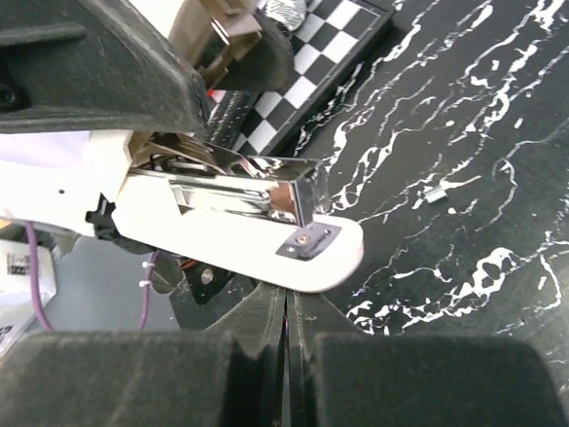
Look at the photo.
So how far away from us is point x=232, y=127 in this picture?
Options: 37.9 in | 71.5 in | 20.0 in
20.0 in
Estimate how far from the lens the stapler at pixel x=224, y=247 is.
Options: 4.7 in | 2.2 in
4.7 in
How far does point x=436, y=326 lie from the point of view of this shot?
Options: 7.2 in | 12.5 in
12.5 in
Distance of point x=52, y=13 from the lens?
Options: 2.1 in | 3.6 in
3.6 in
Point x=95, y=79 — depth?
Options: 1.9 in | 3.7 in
3.7 in
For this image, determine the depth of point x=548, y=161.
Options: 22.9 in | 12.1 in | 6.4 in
12.1 in
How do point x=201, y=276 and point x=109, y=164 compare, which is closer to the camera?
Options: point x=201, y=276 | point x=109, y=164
point x=109, y=164
